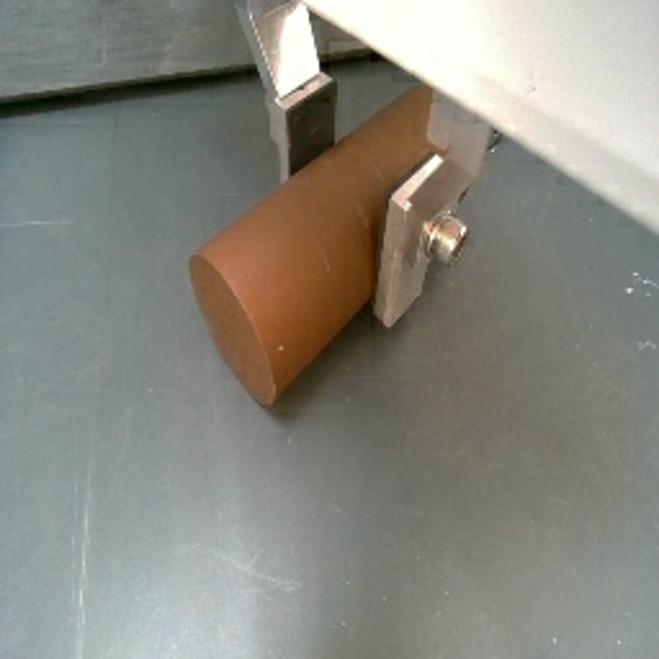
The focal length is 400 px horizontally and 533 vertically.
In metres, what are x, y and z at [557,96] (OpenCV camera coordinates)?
(0.036, -0.027, 0.060)

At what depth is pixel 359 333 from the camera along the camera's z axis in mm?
145

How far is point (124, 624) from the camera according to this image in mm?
101

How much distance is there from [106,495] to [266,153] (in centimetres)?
13.3

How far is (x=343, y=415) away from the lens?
0.426ft

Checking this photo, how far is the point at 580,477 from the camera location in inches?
4.78

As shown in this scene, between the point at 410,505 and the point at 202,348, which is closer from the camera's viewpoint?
the point at 410,505

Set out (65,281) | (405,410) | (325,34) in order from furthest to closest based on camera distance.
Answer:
(325,34) → (65,281) → (405,410)

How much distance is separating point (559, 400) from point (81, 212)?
19.7 centimetres

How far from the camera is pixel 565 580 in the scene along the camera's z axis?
108 mm

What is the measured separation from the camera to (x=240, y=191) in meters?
0.182

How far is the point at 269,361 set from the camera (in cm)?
11.2

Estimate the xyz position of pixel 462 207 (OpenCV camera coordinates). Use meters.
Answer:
(0.062, -0.042, 0.179)

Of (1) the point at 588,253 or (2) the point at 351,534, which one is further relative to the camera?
(1) the point at 588,253

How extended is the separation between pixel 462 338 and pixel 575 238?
7.1cm

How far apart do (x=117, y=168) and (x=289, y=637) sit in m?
0.169

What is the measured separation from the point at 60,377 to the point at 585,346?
184mm

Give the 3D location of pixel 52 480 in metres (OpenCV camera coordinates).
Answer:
(-0.080, 0.033, 0.118)

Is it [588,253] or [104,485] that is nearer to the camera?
[104,485]

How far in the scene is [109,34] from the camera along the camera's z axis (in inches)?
8.07

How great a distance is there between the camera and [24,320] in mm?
146

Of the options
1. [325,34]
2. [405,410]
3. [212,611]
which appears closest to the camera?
[212,611]

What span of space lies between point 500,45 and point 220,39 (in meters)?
0.191
